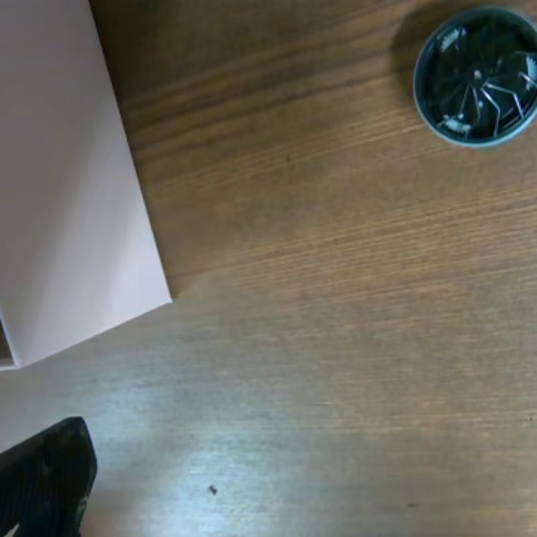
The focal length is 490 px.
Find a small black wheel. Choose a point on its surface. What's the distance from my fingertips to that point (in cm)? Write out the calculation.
Where the fingertips would meet: pixel (324, 444), depth: about 9.5 cm
Small black wheel: pixel (484, 64), depth: about 18.6 cm
Ahead = object depth - fingertip depth = 18.6 - 9.5 = 9.1 cm
Right of the fingertips: about 6.1 cm
Down from the fingertips: about -11.3 cm
Total distance = sqrt(ahead^2 + right^2 + down^2) = sqrt(9.1^2 + 6.1^2 + (-11.3)^2) = 15.7 cm
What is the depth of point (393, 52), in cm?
22.2
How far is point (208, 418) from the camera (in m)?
0.31
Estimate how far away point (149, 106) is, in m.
0.27
